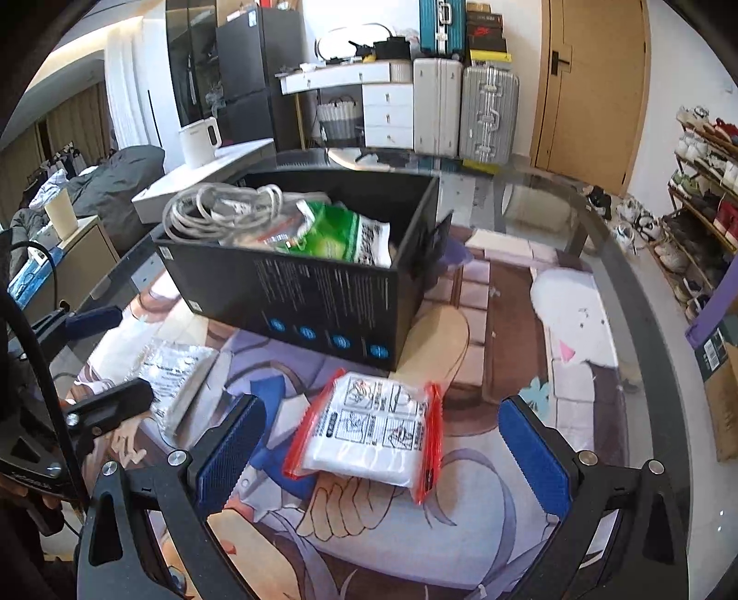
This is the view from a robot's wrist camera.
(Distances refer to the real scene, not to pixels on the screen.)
Can you estimate how far the spot at pixel (331, 402) is from the spot at pixel (414, 241)? -> 8 centimeters
From this vantage point, how far off is the spot at pixel (401, 405)? -> 12 centimeters
For this image, is the spot at pixel (414, 241) less than 27 centimeters away from the camera? -> Yes
